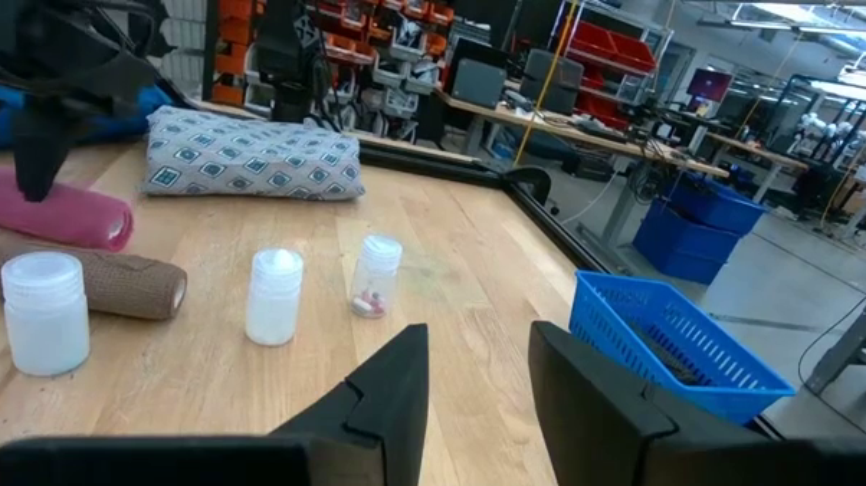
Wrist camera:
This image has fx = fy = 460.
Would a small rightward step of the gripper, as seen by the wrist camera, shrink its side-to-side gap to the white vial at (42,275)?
no
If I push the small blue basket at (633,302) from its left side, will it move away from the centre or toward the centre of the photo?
away from the centre
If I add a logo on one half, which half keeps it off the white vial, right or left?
right
